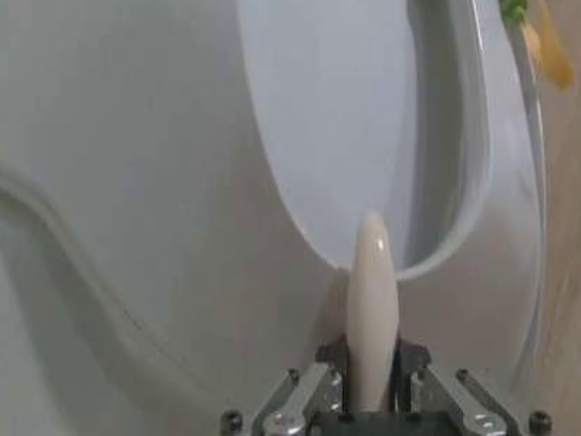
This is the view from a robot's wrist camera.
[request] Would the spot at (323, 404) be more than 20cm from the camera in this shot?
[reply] no
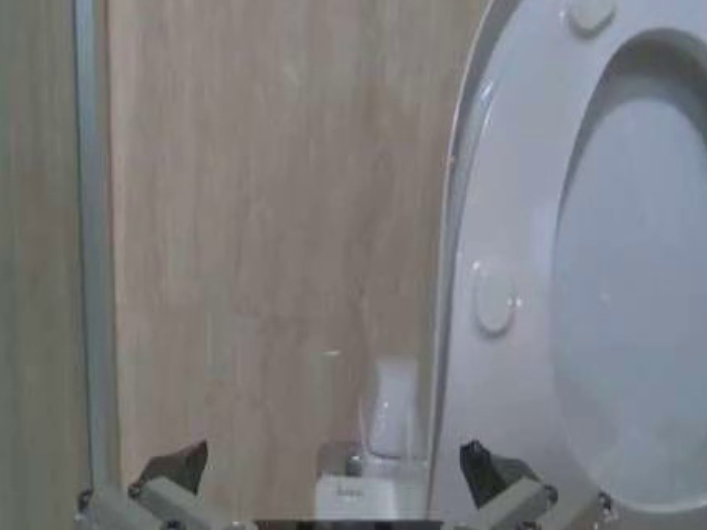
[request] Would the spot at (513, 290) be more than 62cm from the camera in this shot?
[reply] no
